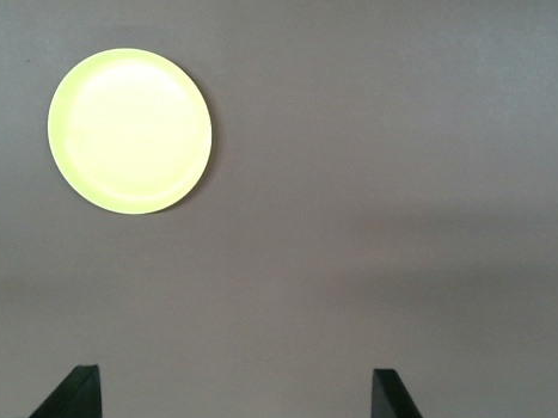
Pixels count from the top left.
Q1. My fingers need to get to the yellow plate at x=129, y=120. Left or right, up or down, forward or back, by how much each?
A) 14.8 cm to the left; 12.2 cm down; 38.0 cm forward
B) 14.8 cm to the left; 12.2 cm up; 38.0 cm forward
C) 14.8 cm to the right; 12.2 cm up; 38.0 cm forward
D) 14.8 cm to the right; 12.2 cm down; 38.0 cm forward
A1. B) 14.8 cm to the left; 12.2 cm up; 38.0 cm forward

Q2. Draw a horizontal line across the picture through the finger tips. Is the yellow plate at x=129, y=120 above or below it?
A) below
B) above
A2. B) above

